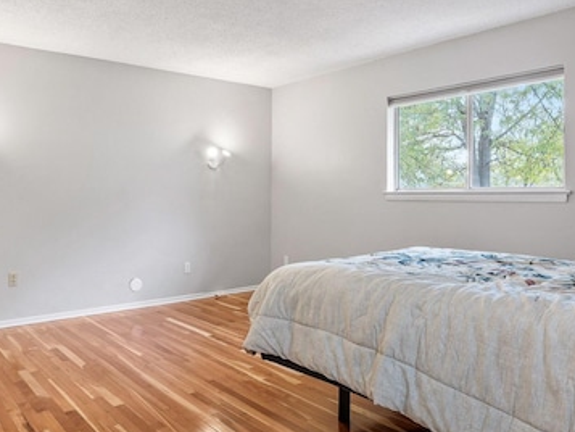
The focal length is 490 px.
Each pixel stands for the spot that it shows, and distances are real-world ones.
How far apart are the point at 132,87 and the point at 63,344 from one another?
254cm

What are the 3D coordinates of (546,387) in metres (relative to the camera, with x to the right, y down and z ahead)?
(0.81, 0.54, 1.64)

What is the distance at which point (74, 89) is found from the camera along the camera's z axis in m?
4.39

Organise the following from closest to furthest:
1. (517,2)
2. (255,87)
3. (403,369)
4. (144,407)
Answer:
(403,369) → (144,407) → (517,2) → (255,87)

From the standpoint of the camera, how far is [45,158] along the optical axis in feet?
13.9

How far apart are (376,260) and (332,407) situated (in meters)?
0.83

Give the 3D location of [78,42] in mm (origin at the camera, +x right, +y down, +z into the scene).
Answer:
(-1817, -1498, 4025)

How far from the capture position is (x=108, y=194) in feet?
15.2

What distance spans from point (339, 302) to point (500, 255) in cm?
135

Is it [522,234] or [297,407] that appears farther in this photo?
[522,234]

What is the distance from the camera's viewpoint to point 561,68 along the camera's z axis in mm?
3602

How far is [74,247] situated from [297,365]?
2.91 meters

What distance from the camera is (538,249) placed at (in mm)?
3741

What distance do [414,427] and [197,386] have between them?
1.23 metres

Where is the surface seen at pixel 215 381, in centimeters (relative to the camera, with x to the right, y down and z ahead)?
(-46, 101, 301)

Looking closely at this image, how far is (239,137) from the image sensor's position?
5.64 meters

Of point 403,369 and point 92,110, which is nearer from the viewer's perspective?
point 403,369

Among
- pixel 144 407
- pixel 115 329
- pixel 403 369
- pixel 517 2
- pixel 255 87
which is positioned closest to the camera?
pixel 403 369

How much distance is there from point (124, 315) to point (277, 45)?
286 centimetres

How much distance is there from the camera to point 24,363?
319cm

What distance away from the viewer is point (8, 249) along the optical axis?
4068 mm

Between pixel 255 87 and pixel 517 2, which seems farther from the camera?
pixel 255 87

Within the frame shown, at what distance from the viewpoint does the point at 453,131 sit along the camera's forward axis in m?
4.35
